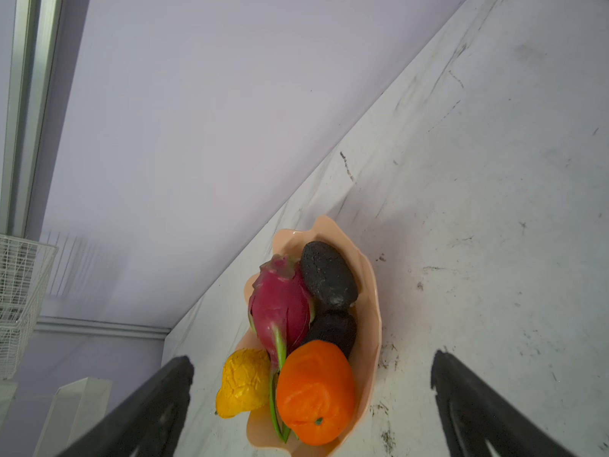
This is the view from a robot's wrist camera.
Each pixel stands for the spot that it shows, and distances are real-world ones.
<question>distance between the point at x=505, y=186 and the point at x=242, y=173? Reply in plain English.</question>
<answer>A straight line from the point at x=505, y=186 to the point at x=242, y=173 would be 0.419 m long.</answer>
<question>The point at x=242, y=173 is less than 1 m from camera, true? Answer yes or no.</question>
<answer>Yes.</answer>
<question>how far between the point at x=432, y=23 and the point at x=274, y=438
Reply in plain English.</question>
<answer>As the crow flies, the point at x=432, y=23 to the point at x=274, y=438 is 0.558 m.</answer>
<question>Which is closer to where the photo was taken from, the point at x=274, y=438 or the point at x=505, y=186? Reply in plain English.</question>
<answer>Comparing the point at x=274, y=438 with the point at x=505, y=186, the nearer to the camera is the point at x=505, y=186.</answer>
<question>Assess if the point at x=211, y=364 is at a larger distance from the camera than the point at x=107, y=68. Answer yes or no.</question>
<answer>Yes.</answer>
